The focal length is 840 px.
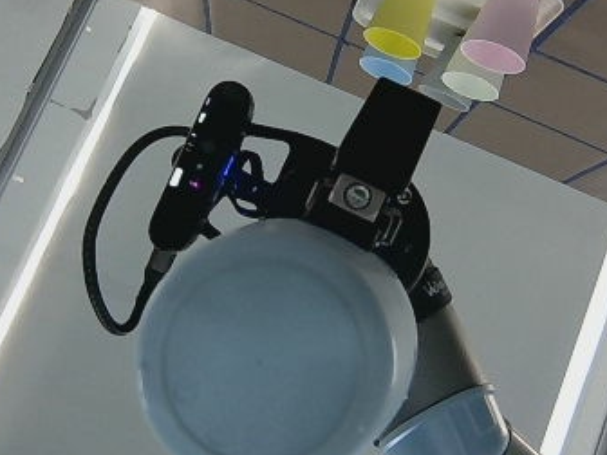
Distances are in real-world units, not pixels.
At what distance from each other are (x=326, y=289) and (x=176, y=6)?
136.3 cm

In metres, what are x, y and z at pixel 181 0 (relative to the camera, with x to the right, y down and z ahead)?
(-0.211, -0.392, 1.432)

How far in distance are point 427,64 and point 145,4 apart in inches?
22.44

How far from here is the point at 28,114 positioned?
1.464 m

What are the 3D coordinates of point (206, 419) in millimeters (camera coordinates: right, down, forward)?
(-22, 45, 198)

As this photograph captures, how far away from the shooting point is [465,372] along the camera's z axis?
501 millimetres

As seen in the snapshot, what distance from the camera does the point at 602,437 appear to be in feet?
5.085

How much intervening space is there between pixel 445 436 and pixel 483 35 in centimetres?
56.7

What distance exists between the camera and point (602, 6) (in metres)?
0.923

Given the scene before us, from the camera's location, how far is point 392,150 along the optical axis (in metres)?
0.299

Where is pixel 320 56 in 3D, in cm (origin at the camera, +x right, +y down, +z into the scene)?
(2.9, -29.2, 142.5)

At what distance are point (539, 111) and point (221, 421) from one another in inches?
45.99

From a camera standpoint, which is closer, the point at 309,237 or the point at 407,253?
the point at 309,237

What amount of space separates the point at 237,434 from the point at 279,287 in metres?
0.035

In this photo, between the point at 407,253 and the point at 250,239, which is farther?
the point at 407,253

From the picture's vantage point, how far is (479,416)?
0.500 metres

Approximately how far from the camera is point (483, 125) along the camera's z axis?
56.78 inches

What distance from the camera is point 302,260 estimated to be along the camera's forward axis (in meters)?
0.197

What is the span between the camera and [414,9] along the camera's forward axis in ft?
3.354

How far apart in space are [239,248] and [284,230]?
13mm
